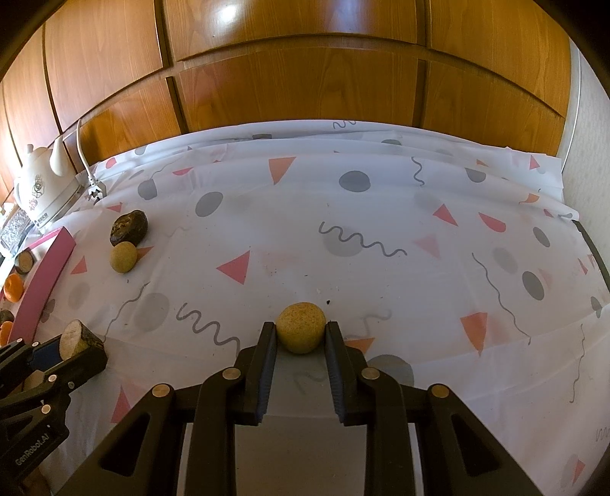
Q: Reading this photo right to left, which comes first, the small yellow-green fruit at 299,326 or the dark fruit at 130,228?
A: the small yellow-green fruit
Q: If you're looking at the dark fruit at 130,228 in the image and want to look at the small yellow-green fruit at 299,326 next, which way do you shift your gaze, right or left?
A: right
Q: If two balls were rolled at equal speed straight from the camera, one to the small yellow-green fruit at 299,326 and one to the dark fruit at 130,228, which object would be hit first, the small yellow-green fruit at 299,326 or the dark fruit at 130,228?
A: the small yellow-green fruit
